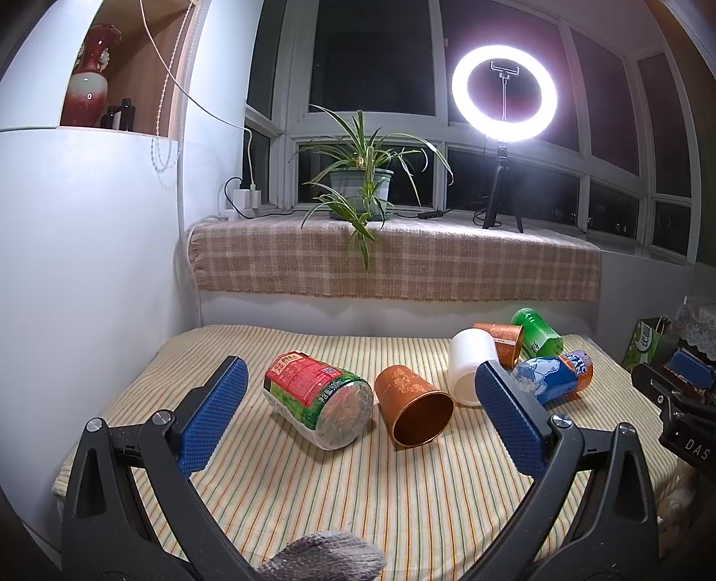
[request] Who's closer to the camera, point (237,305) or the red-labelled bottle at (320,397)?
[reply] The red-labelled bottle at (320,397), I think.
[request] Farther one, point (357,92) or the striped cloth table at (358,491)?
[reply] The more distant is point (357,92).
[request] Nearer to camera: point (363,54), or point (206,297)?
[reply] Point (206,297), it seems.
